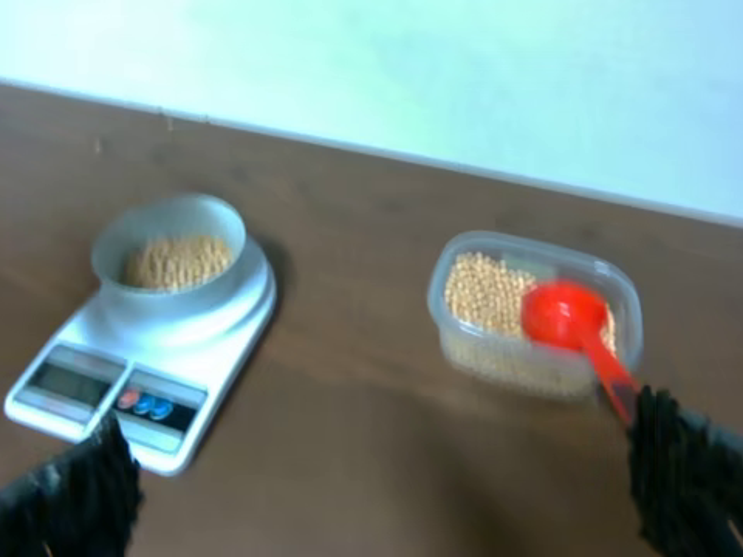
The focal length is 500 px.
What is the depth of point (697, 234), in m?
0.569
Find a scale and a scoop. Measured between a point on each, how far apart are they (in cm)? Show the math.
Scale: at (135, 365), depth ≈ 39.0 cm
Scoop: at (565, 311), depth ≈ 38.7 cm
Gap across the image ≈ 33.6 cm
Depth gap = 39.0 − 38.7 = 0.3 cm
Straight-line distance = √(gap across the image² + depth gap²) = √(33.6² + 0.3²) = 33.6 cm
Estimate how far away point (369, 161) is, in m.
0.646
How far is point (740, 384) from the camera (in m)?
0.424
